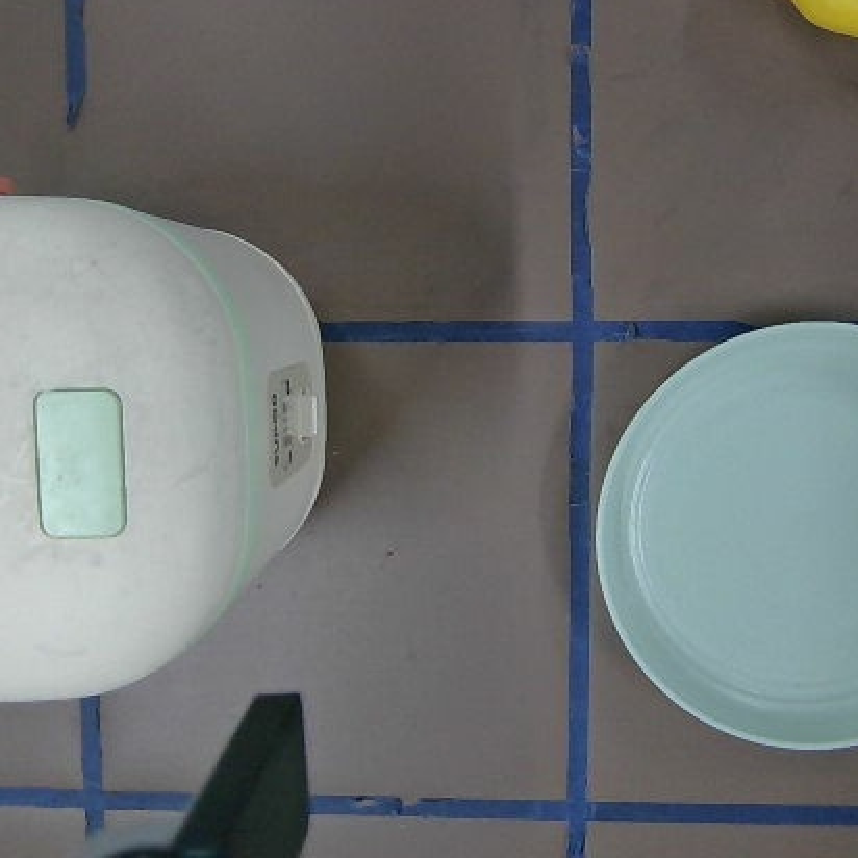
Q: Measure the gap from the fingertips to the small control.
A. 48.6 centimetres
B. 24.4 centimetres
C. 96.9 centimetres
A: B
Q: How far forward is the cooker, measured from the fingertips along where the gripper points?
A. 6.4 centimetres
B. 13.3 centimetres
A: B
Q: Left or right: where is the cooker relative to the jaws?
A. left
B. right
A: A
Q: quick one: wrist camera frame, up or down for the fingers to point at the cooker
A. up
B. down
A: A
